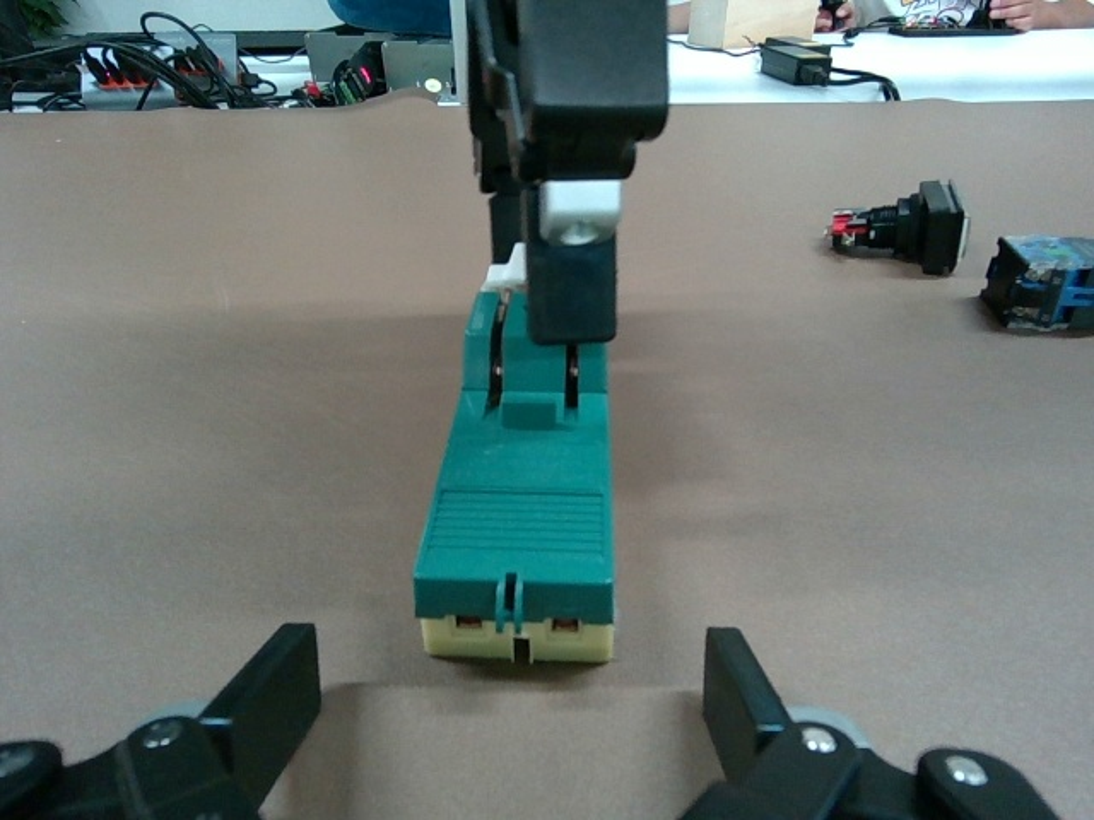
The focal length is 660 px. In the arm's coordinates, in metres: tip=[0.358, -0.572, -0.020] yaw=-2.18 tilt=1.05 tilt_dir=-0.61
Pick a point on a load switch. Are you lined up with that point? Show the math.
Load switch: pixel (511, 511)
Going straight down, the gripper lands at: (510, 667)
Gap right in the picture ≈ 0.001 m
Gap up in the picture ≈ 0.016 m
Picture right, in the arm's axes = (cos(yaw), sin(yaw)) = (cos(-2.18), sin(-2.18)) = (-0.572, -0.820)
Picture up, in the arm's axes = (-sin(yaw), cos(yaw)) = (0.820, -0.572)
Move = gap right × picture right + gap up × picture up = 0.001 × (-0.572, -0.820) + 0.016 × (0.820, -0.572) = (0.013, -0.010) m
Goal = tip + move = (0.358, -0.572) + (0.013, -0.010) = (0.371, -0.582) m
Distance to move = √(0.013² + (-0.010)²) = 0.016 m
Lined up (within 0.02 m)? 0.016 < 0.02, so yes
